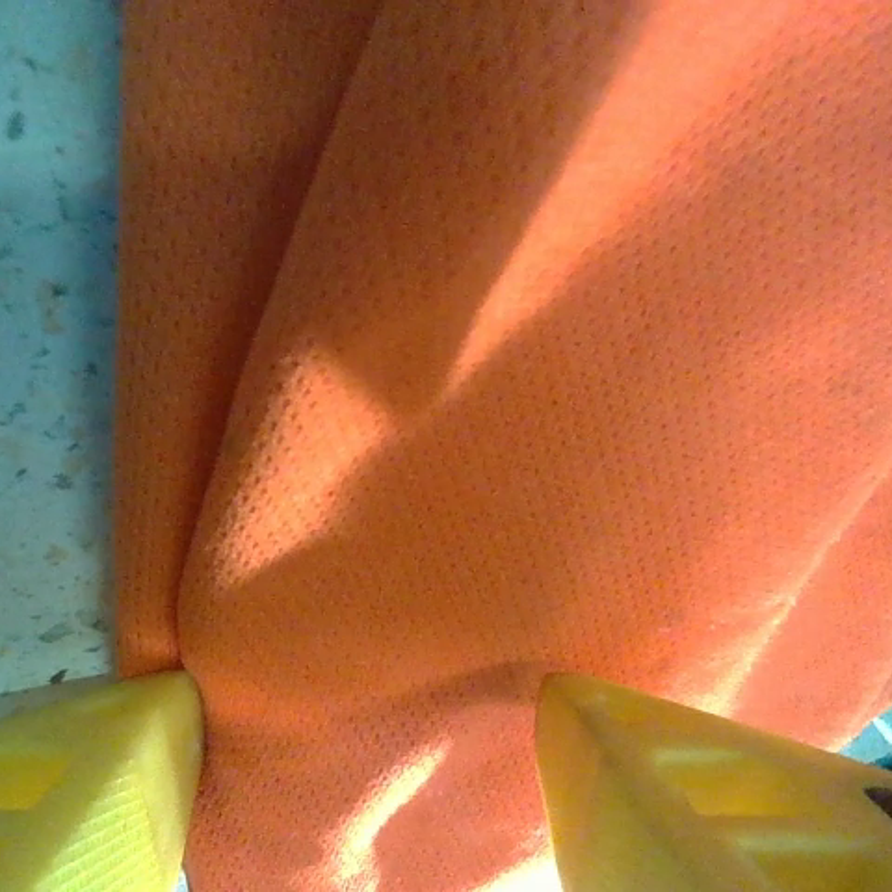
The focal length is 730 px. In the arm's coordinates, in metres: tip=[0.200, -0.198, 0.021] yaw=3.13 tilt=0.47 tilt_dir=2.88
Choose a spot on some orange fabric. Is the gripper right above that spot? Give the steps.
Orange fabric: at (536, 314)
Spot straight below the gripper: (366, 710)
Gap right in the image ≈ 0.017 m
Gap up in the image ≈ 0.052 m
Image right, in the arm's axes = (cos(yaw), sin(yaw)) = (cos(3.13), sin(3.13)) = (-1.000, 0.012)
Image up, in the arm's axes = (-sin(yaw), cos(yaw)) = (-0.012, -1.000)
Move = gap right * image right + gap up * image up = 0.017 * (-1.000, 0.012) + 0.052 * (-0.012, -1.000) = (-0.018, -0.052) m
Goal = tip + move = (0.200, -0.198) + (-0.018, -0.052) = (0.182, -0.250) m
Distance to move = sqrt((-0.018)^2 + (-0.052)^2) = 0.055 m
Lined up (within 0.02 m)? 0.055 >= 0.02, so no
